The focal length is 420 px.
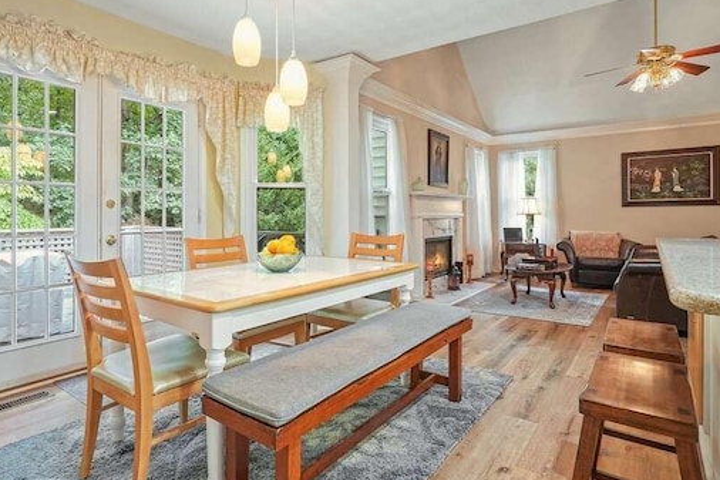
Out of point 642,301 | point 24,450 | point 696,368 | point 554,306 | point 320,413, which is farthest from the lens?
point 554,306

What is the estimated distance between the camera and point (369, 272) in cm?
224

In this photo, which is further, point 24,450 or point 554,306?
point 554,306

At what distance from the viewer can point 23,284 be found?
2.54 meters

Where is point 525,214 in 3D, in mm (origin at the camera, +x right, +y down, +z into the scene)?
(2882, -458, 7545)

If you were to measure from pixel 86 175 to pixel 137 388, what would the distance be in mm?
1954

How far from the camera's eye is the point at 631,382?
1.38 m

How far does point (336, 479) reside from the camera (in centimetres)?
173

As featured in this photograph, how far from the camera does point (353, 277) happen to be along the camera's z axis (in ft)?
6.89

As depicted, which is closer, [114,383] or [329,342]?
[114,383]

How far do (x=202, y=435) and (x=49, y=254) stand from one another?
1642 millimetres

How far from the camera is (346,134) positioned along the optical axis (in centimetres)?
397

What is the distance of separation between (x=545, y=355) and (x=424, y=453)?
71.5 inches

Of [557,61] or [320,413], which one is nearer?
[320,413]

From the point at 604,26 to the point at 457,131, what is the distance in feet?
7.62

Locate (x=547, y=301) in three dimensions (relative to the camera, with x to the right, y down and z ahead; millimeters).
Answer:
(2285, 745, 5347)

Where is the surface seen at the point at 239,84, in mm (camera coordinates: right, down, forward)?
(-1063, -1366, 3605)

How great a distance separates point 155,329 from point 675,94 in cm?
756

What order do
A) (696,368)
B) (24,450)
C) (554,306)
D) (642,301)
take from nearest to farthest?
(24,450)
(696,368)
(642,301)
(554,306)

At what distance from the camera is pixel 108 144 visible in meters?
2.87

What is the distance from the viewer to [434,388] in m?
2.66

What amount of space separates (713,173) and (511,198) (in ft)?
9.35

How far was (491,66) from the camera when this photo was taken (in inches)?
267
